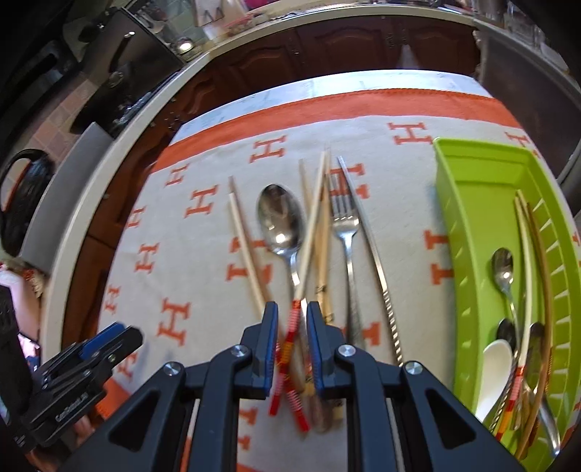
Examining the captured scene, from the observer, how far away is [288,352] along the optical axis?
0.473ft

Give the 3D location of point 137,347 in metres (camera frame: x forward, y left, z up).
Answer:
(0.138, 0.127, -0.080)

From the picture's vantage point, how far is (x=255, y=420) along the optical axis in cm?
13.6

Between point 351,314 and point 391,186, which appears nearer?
point 351,314

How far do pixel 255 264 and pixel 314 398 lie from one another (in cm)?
12.1

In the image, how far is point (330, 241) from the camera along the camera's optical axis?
0.18 metres

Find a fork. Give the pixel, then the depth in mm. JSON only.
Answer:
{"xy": [345, 225], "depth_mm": 179}

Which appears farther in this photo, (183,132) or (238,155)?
(183,132)

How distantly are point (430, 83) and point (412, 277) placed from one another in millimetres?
339

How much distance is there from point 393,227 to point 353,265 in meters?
0.05

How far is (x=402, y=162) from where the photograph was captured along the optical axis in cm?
18.6

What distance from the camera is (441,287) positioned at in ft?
0.44

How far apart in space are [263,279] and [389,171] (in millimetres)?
153

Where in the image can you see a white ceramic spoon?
(494, 370)

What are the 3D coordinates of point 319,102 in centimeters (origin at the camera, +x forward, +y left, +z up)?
(27.3, -4.1, 21.7)

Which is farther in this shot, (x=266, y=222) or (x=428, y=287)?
(x=266, y=222)

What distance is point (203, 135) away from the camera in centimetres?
34.9

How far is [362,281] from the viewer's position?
0.16 m

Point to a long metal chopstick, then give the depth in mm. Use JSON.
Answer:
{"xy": [368, 236], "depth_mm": 167}

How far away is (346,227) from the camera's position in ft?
0.58
